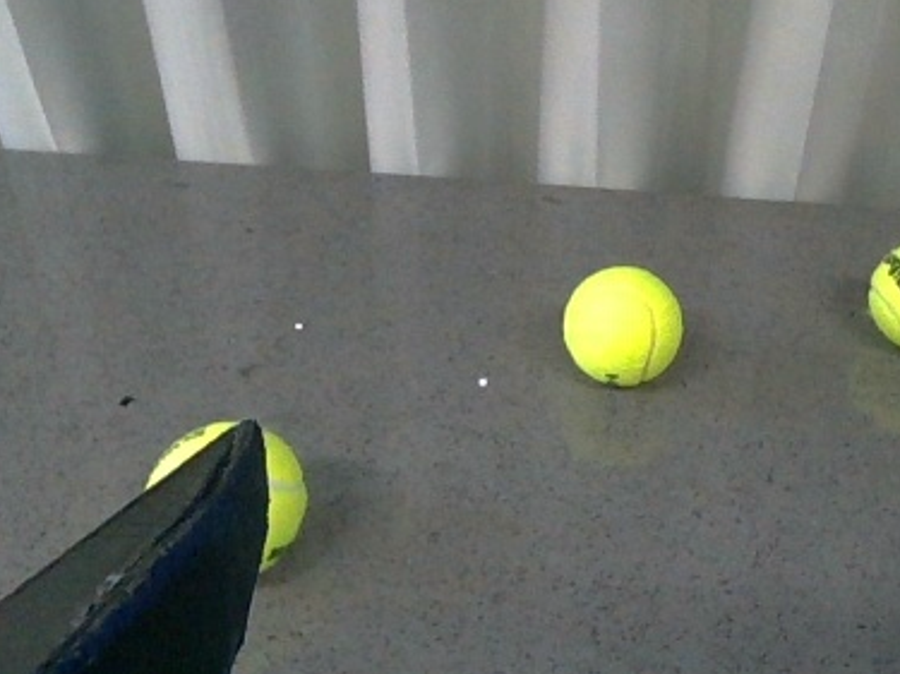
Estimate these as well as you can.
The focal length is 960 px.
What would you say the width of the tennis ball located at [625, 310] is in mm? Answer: 66 millimetres
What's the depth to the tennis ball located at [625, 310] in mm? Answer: 523 millimetres
